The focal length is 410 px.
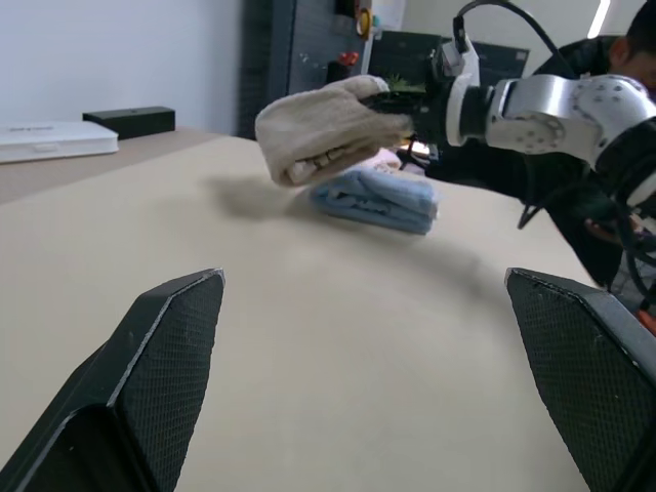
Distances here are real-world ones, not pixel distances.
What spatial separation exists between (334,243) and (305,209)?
92 mm

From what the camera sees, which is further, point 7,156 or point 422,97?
point 7,156

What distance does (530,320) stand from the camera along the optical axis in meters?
0.090

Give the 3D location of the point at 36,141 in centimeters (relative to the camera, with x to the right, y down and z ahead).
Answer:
(-36.6, -13.2, 50.1)

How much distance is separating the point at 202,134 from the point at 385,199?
0.451m

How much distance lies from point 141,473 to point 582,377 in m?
0.075

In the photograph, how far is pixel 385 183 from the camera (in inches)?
18.93

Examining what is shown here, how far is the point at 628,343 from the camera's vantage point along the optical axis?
6.2cm

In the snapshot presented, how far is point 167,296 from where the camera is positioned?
0.247 ft

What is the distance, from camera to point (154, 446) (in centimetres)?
6.3

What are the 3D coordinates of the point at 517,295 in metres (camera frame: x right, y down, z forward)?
(0.045, 0.012, 0.096)

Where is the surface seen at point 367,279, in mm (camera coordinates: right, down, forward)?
(34, 28, 355)

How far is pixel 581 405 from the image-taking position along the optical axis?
71 millimetres

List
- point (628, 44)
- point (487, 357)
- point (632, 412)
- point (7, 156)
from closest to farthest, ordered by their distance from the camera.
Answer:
point (632, 412) < point (487, 357) < point (7, 156) < point (628, 44)

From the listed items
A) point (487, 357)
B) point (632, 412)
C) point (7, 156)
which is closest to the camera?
point (632, 412)

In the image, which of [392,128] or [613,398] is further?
[392,128]

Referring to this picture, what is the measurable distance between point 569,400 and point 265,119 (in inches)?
16.53

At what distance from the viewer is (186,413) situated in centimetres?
7.5

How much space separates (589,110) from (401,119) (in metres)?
0.156

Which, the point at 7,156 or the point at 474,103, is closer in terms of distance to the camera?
the point at 474,103

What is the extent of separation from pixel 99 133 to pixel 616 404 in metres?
0.658

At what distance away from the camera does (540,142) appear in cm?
34.7

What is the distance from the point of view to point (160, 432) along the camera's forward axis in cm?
6.6
